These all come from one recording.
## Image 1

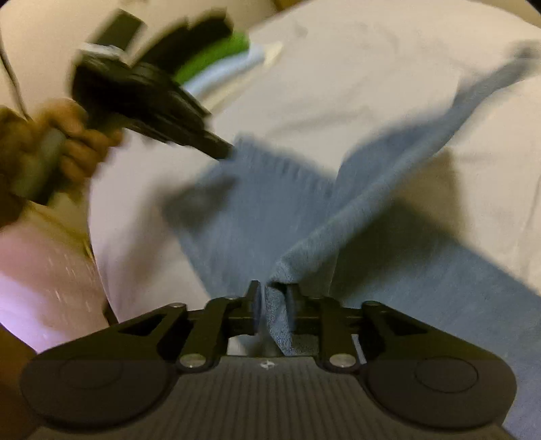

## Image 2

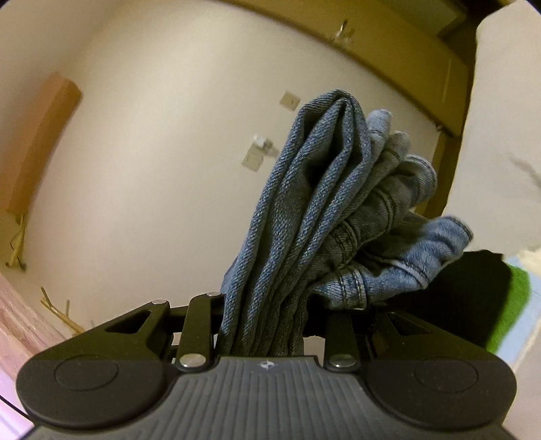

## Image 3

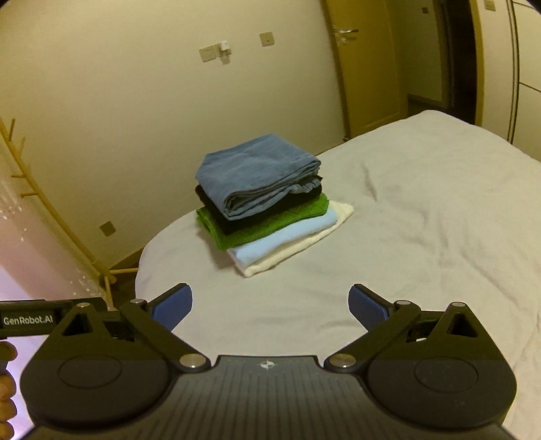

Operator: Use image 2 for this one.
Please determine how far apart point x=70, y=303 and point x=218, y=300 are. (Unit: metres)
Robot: Straight line: 1.700m.
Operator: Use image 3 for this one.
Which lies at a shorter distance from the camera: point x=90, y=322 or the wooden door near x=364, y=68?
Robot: point x=90, y=322
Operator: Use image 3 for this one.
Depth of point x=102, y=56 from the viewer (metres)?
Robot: Roughly 0.900m from the viewpoint.
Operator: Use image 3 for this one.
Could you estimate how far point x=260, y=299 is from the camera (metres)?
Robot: That's 0.549m.
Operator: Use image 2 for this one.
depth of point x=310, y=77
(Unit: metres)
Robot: Estimated at 1.274m.
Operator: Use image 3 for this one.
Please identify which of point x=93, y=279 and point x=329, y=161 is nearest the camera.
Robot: The closer one is point x=329, y=161.
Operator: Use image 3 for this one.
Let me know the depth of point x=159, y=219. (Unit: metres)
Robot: I'd say 1.656m.
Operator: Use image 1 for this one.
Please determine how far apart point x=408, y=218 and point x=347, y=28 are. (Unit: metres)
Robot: They're about 0.557m apart.
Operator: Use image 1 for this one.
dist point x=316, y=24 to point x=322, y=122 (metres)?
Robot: ~0.485m
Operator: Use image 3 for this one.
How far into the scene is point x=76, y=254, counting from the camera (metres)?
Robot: Point x=76, y=254 sits about 1.168m away.
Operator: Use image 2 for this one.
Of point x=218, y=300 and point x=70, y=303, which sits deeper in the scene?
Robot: Point x=70, y=303.
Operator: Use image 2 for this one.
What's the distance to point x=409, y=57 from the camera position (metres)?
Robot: 1.177m, roughly.
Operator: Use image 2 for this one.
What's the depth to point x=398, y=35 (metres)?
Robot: About 1.152m from the camera.
